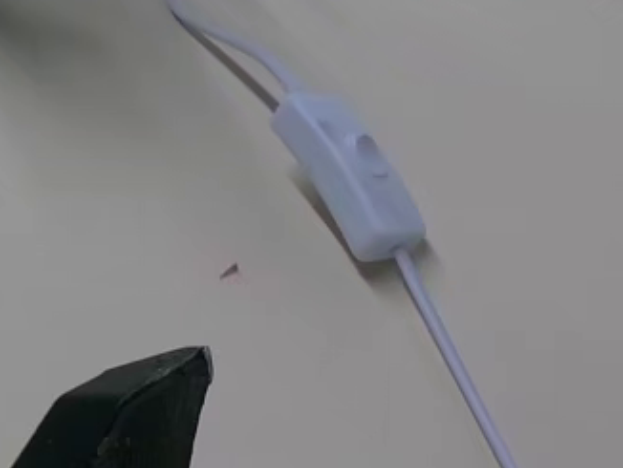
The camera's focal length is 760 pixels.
Q1. Tell me which of the surface at column 276, row 85 and the surface at column 335, row 331 is more distant from the lens. Tell me briefly.
A1. The surface at column 276, row 85 is the farther one.

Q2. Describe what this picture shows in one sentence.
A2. A white cord with an inline switch lies across a pale surface, with a dark gripper tip at the lower left.

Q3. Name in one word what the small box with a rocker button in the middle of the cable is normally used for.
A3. Switching

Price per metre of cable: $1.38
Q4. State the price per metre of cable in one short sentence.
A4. The cable costs $1.38 per metre.

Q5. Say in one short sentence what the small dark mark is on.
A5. The small dark mark is on the pale, plain surface.

Q6. Depth to the surface at column 341, row 48, please. Use centimetres. Tell me briefly.
A6. About 31.3 cm.

Q7. Range to the switch at column 350, row 180 in centimetres? Tell me briefly.
A7. Maybe 22.0 cm.

